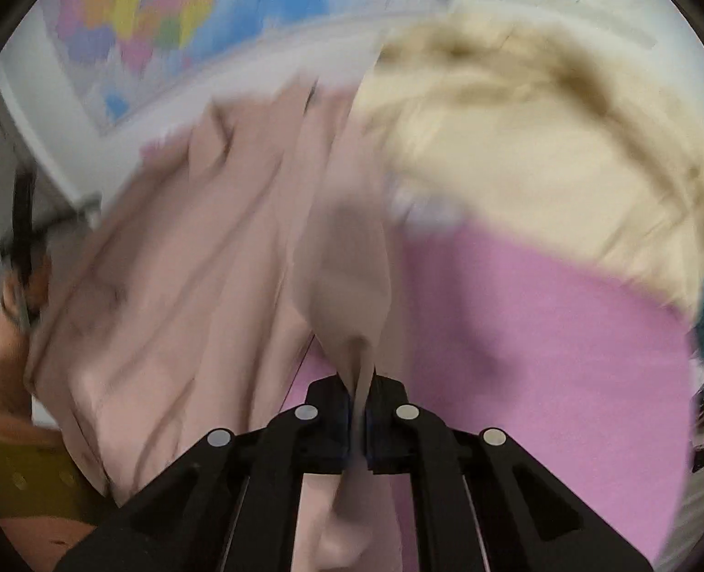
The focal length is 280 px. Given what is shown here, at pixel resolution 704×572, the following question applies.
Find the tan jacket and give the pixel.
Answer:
(205, 266)

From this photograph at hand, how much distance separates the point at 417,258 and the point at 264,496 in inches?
7.24

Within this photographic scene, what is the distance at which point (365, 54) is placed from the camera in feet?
0.893

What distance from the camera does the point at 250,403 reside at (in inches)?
6.76

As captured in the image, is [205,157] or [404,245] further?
[205,157]

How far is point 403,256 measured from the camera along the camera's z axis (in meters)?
0.209

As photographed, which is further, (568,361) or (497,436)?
(568,361)

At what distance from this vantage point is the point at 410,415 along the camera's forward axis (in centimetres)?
7.5

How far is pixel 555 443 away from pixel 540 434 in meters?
0.013

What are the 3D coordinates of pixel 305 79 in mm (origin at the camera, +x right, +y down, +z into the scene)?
(-66, -296, 326)

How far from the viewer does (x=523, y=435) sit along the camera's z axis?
12.5 centimetres

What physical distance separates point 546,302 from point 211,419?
24.3 cm

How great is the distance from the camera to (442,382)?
15.8cm

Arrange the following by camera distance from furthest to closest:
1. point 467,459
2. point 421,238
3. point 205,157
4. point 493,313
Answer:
1. point 205,157
2. point 421,238
3. point 493,313
4. point 467,459

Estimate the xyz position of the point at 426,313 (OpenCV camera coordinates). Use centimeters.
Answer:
(4.9, 1.8, 18.3)

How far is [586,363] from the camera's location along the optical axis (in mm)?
132

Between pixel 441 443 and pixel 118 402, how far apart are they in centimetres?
27.3

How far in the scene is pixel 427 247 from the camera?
0.675 feet
